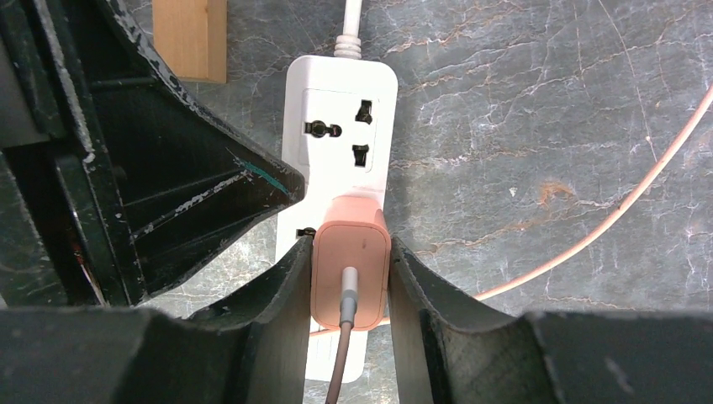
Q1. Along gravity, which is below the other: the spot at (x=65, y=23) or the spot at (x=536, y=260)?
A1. The spot at (x=536, y=260)

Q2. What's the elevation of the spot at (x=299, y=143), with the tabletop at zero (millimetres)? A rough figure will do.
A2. 31 mm

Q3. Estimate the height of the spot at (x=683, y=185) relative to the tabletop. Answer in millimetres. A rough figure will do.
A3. 0 mm

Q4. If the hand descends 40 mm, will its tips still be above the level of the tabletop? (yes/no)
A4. Yes

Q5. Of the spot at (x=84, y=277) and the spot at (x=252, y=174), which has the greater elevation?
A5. The spot at (x=84, y=277)

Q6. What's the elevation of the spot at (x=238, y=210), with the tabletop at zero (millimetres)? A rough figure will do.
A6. 66 mm

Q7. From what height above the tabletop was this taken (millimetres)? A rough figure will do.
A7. 194 mm

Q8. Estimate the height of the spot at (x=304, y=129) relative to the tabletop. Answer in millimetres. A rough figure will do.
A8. 31 mm

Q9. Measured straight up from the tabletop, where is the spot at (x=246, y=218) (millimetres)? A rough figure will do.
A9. 61 mm

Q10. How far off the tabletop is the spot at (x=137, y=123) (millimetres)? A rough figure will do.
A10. 103 mm

